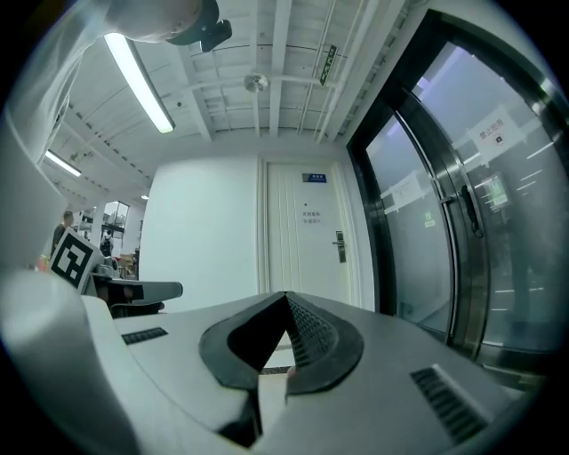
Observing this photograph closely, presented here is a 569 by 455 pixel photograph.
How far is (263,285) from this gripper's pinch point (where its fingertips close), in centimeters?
118.4

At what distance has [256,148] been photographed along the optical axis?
1.482 metres

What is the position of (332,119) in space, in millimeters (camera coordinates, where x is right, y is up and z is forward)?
(597, 1383, 1405)

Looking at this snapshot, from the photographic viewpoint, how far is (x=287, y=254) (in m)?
1.295

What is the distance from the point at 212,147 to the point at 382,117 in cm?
200.9

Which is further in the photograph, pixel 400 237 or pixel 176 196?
pixel 176 196

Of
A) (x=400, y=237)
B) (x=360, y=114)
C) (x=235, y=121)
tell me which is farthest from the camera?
(x=235, y=121)

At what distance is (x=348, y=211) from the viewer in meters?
1.394

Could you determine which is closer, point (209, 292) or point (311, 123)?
point (209, 292)

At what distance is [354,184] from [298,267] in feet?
3.886

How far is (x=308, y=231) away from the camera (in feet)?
4.463

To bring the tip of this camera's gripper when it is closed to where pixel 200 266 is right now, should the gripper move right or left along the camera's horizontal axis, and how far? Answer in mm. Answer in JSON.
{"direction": "left", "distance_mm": 805}

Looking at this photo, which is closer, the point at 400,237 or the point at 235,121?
the point at 400,237

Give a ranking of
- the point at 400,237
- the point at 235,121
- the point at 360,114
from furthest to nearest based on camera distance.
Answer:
1. the point at 235,121
2. the point at 360,114
3. the point at 400,237

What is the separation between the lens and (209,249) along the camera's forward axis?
118.1 centimetres

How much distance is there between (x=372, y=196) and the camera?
4.610 feet

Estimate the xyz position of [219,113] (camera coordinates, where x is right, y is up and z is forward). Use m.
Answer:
(-0.814, 1.400, 1.259)

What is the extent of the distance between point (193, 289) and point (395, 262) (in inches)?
79.02

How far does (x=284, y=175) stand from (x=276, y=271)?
1040 millimetres

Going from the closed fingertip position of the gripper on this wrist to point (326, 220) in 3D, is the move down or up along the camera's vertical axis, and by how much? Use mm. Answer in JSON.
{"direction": "up", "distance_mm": 120}

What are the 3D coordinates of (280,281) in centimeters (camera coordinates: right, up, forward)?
(-4.7, -51.8, 123.4)

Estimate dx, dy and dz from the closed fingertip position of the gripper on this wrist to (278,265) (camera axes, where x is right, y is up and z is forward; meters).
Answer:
(-0.058, -0.314, 1.159)

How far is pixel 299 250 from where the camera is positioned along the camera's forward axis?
4.310ft

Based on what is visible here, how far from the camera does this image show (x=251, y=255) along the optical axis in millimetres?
1213

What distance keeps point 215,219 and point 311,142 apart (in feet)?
4.931

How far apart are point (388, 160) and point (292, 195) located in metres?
1.096

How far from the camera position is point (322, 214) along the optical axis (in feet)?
4.628
